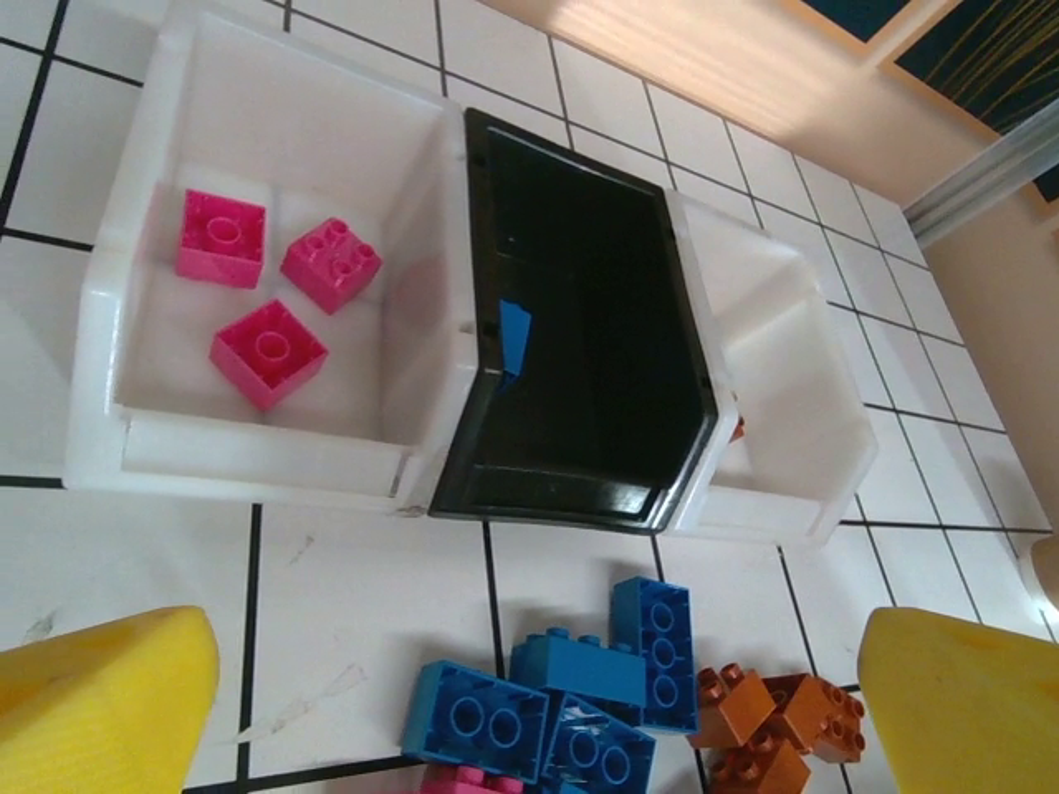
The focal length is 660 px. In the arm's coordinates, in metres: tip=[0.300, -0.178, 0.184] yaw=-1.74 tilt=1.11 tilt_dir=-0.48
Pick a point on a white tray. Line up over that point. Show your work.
White tray: pixel (795, 416)
Spot straight below the gripper: (262, 732)
Gap right in the picture ≈ 0.263 m
Gap up in the picture ≈ 0.182 m
Picture right, in the arm's axes = (cos(yaw), sin(yaw)) = (cos(-1.74), sin(-1.74)) = (-0.168, -0.986)
Picture up, in the arm's axes = (-sin(yaw), cos(yaw)) = (0.986, -0.168)
Move = gap right × picture right + gap up × picture up = 0.263 × (-0.168, -0.986) + 0.182 × (0.986, -0.168) = (0.135, -0.290) m
Target = tip + move = (0.300, -0.178) + (0.135, -0.290) = (0.435, -0.468) m
Length of the move = √(0.135² + (-0.290)²) = 0.320 m
Lined up before moving (within 0.02 m)? 0.320 ≥ 0.02, so no
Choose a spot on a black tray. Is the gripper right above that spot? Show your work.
Black tray: pixel (596, 298)
Spot straight below the gripper: (262, 732)
Gap right in the picture ≈ 0.133 m
Gap up in the picture ≈ 0.231 m
Picture right, in the arm's axes = (cos(yaw), sin(yaw)) = (cos(-1.74), sin(-1.74)) = (-0.168, -0.986)
Picture up, in the arm's axes = (-sin(yaw), cos(yaw)) = (0.986, -0.168)
Move = gap right × picture right + gap up × picture up = 0.133 × (-0.168, -0.986) + 0.231 × (0.986, -0.168) = (0.205, -0.170) m
Target = tip + move = (0.300, -0.178) + (0.205, -0.170) = (0.505, -0.348) m
Length of the move = √(0.205² + (-0.170)²) = 0.266 m
Lined up (within 0.02 m)? 0.266 ≥ 0.02, so no
